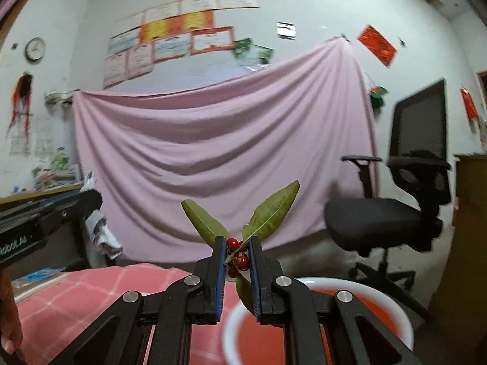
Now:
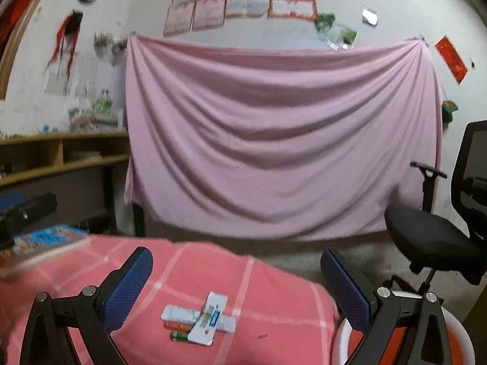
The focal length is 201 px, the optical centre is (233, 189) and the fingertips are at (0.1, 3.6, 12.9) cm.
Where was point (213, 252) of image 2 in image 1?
[147, 268]
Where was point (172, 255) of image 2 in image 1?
[119, 274]
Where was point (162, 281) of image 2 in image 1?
[114, 290]
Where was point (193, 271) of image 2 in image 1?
[133, 282]
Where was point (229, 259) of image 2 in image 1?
[157, 271]
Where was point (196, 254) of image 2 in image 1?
[135, 271]
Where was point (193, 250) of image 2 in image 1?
[133, 269]
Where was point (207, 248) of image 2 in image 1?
[143, 266]
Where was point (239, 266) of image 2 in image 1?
[164, 276]
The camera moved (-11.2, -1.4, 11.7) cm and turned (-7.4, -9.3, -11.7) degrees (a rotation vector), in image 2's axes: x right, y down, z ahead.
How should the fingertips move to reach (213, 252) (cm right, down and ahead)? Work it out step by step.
Match in image 1: (147, 268)
Lens distortion: too large to triangulate
Depth ≈ 29.8 cm
Right of the camera ≈ -3.1 cm
Down from the camera ≈ 9.6 cm
Offset = (right, down, depth) − fingertips = (-3.1, 9.6, 29.8) − (0.1, 3.6, 12.9) = (-3.2, 6.0, 16.9) cm
Would the fingertips close on that exact spot? no
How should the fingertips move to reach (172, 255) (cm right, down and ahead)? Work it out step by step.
Match in image 1: (119, 274)
Lens distortion: too large to triangulate
Depth ≈ 27.4 cm
Right of the camera ≈ -9.0 cm
Down from the camera ≈ 9.7 cm
Offset = (right, down, depth) − fingertips = (-9.0, 9.7, 27.4) − (0.1, 3.6, 12.9) = (-9.1, 6.1, 14.5) cm
Would the fingertips close on that exact spot? no
